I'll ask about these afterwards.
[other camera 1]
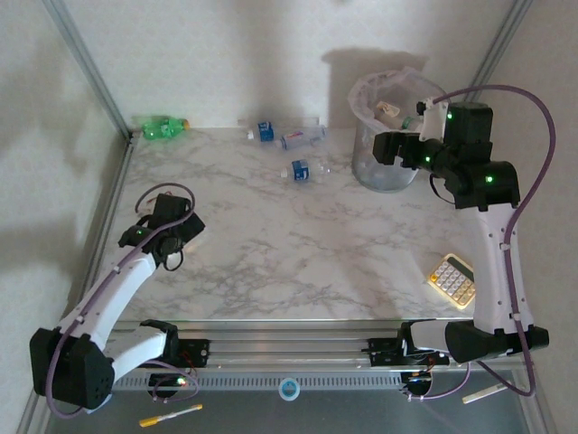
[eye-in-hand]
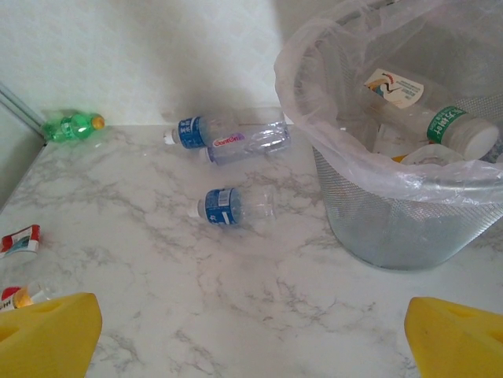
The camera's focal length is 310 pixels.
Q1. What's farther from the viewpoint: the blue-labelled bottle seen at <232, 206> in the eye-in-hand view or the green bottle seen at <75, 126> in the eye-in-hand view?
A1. green bottle

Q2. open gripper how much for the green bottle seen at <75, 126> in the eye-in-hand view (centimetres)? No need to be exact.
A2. 6

